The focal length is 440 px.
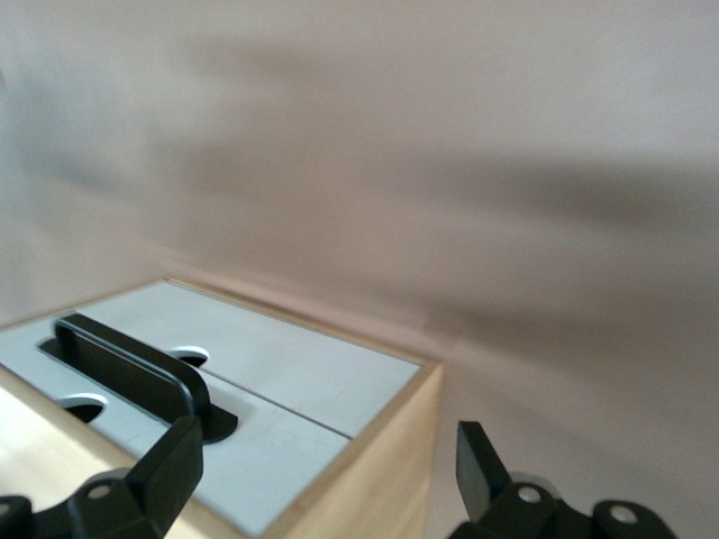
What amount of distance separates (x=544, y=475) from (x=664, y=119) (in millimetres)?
253

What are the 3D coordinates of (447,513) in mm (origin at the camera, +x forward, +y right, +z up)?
(384, 76, -216)

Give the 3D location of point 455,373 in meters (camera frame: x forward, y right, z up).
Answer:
(0.338, 0.072, -0.079)

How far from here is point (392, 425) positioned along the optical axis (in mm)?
269

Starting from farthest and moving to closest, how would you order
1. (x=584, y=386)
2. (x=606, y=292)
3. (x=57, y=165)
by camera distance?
(x=57, y=165), (x=584, y=386), (x=606, y=292)

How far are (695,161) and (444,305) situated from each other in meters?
0.17

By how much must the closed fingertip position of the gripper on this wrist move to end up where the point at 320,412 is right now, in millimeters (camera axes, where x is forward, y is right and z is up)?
(108, -15, -29)

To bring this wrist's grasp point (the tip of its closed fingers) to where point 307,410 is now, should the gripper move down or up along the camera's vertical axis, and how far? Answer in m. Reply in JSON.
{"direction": "down", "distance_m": 0.028}

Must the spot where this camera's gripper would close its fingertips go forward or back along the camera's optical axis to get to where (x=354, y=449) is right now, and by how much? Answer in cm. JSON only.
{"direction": "forward", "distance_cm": 7.8}

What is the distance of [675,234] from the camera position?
23.9cm

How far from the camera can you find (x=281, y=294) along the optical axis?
41.3cm

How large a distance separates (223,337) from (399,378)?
5.93 inches

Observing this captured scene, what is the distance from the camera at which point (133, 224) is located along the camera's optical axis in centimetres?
50.8

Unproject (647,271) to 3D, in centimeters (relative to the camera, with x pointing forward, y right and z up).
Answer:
(25.1, 16.6, 0.0)

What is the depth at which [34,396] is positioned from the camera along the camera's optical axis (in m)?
0.27

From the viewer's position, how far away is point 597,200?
254 mm

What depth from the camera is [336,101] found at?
0.32 meters

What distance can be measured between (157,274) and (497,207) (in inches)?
15.89

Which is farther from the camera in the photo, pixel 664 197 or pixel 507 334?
pixel 507 334

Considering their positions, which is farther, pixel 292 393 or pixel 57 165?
pixel 57 165

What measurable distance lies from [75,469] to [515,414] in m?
0.29

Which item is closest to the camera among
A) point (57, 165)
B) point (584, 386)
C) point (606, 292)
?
point (606, 292)

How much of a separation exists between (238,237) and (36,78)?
36.0 cm

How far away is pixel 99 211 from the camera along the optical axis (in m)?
0.54

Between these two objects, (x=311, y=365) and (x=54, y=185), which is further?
(x=54, y=185)

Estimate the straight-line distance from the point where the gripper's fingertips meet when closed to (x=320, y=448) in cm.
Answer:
8.9

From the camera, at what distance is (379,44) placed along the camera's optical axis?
0.29 metres
